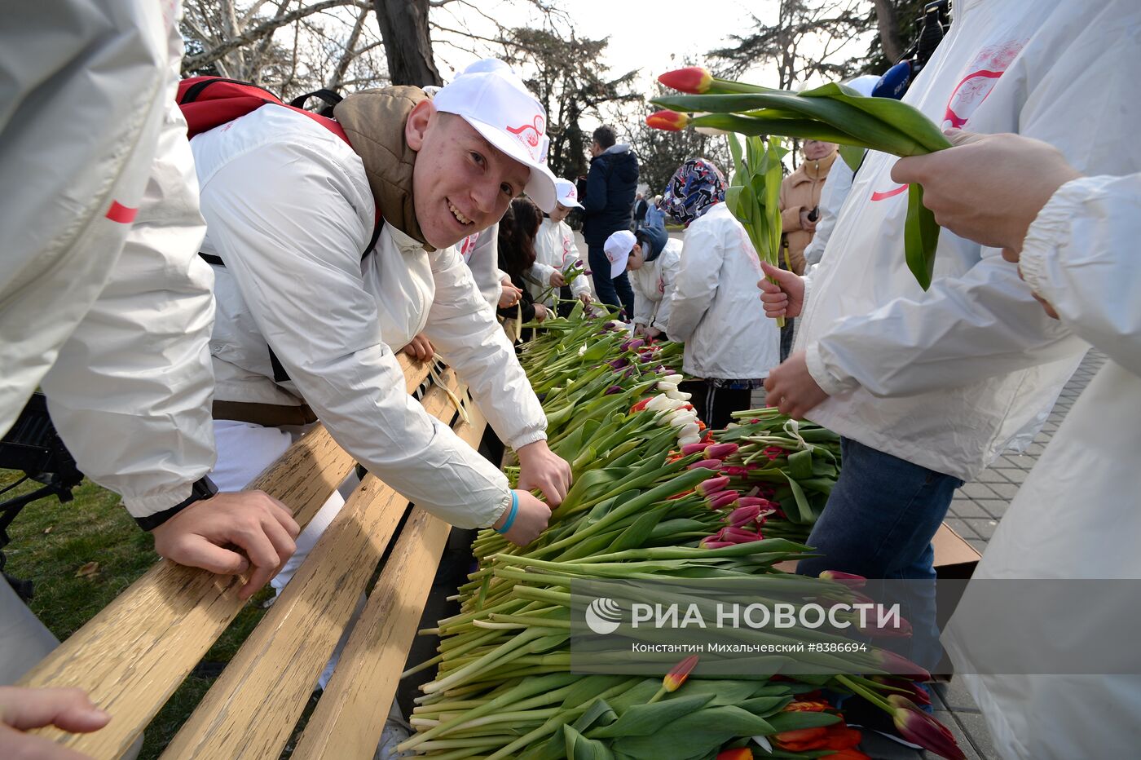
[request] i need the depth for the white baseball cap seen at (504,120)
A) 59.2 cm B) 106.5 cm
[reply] B)
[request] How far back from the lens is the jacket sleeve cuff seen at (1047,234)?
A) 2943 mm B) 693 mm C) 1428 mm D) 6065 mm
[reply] B)
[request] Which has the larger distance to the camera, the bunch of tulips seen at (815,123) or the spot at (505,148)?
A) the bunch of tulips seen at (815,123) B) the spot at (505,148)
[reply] B)
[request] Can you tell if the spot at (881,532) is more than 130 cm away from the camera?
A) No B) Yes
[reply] A)
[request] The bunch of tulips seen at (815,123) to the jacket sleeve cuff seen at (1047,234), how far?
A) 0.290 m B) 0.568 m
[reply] A)
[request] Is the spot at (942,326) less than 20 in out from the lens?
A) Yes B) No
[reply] B)
